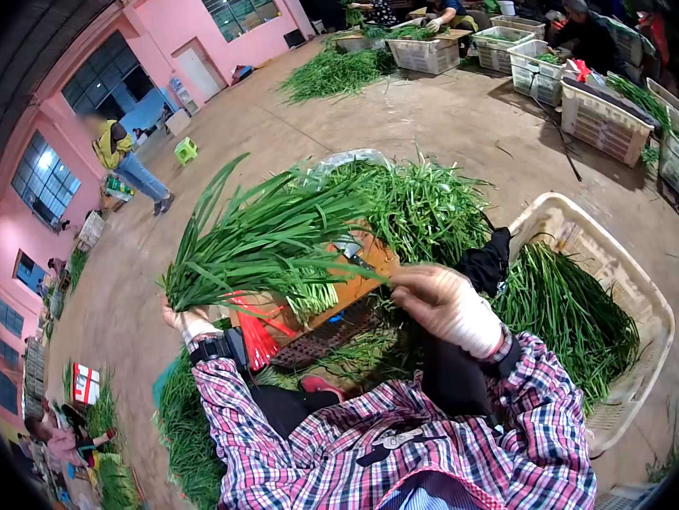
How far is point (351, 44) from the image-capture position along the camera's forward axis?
235.6cm

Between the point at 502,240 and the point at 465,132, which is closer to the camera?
the point at 502,240

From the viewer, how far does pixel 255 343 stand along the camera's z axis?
760mm

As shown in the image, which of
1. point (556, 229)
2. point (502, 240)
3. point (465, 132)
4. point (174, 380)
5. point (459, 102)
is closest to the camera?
point (502, 240)

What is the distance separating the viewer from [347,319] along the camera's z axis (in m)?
0.890

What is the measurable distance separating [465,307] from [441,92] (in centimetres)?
202.0

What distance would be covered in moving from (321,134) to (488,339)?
193.4cm

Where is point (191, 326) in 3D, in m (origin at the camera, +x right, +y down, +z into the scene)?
(-0.250, 0.124, 0.378)

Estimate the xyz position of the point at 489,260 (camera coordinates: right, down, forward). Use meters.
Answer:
(0.374, 0.017, 0.575)

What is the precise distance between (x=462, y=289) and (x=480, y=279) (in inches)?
13.73

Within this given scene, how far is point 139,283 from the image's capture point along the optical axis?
1.807 m

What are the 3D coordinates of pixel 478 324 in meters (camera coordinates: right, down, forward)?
(0.164, 0.085, 0.270)

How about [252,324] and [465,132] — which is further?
[465,132]

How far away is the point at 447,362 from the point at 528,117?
5.556 feet

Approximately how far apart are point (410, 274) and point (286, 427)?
1.720 ft

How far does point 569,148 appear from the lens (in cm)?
97.8

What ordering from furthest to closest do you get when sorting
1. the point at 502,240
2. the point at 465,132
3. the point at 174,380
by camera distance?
the point at 465,132, the point at 174,380, the point at 502,240

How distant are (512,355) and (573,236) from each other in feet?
2.150

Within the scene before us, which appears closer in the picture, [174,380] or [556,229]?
[556,229]

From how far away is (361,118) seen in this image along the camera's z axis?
1824 millimetres

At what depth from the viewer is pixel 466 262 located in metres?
0.613

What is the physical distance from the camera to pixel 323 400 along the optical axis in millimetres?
685

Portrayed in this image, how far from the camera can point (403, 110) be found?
1.649 m
